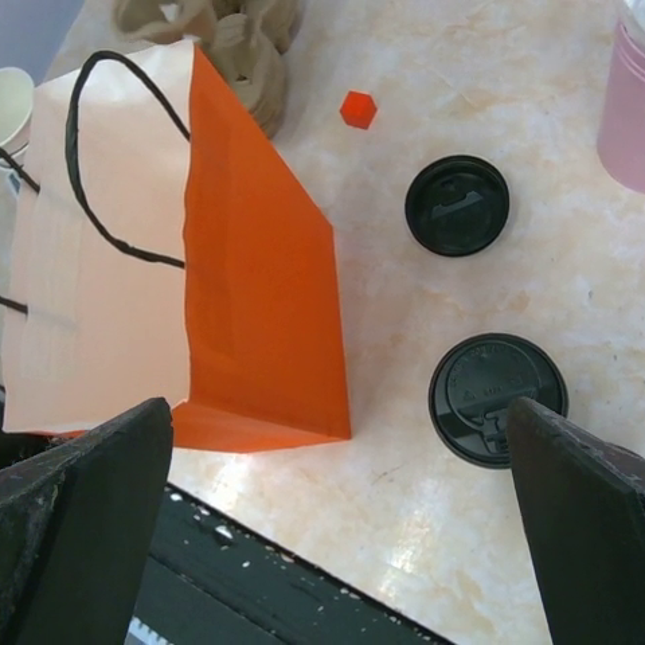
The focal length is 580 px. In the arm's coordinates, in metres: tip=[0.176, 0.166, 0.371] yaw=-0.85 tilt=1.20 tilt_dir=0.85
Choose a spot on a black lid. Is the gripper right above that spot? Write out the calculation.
Black lid: pixel (493, 370)
Spot straight below the gripper: (474, 480)
Gap right in the image ~ 0.027 m
Gap up in the image ~ 0.064 m
Image right, in the arm's axes = (cos(yaw), sin(yaw)) = (cos(-0.85), sin(-0.85)) = (0.660, -0.751)
Image up, in the arm's axes = (-sin(yaw), cos(yaw)) = (0.751, 0.660)
Move = gap right * image right + gap up * image up = 0.027 * (0.660, -0.751) + 0.064 * (0.751, 0.660) = (0.066, 0.022) m
Target = tip + move = (0.176, 0.166) + (0.066, 0.022) = (0.242, 0.188) m
Distance to move = sqrt(0.066**2 + 0.022**2) = 0.070 m
Lined up (within 0.02 m)? 0.070 >= 0.02, so no
